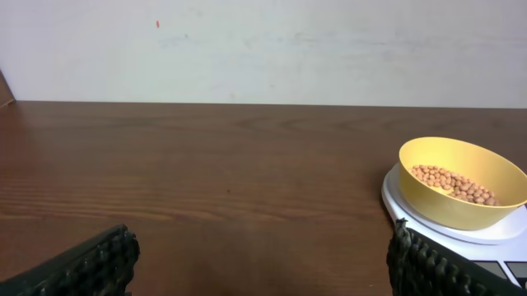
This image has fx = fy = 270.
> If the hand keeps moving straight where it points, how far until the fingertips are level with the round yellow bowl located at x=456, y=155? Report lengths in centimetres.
Approximately 21.2 centimetres.
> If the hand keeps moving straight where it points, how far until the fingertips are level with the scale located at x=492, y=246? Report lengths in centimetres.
Approximately 12.6 centimetres.
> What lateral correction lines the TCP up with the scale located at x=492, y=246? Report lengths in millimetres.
229 millimetres right to line up with the scale located at x=492, y=246.
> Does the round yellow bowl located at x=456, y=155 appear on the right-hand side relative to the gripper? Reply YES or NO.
YES
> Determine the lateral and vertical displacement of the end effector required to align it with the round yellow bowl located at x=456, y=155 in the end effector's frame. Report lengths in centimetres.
To center the round yellow bowl located at x=456, y=155 on the tool axis, the gripper moves 23.0 centimetres right and 7.6 centimetres down.
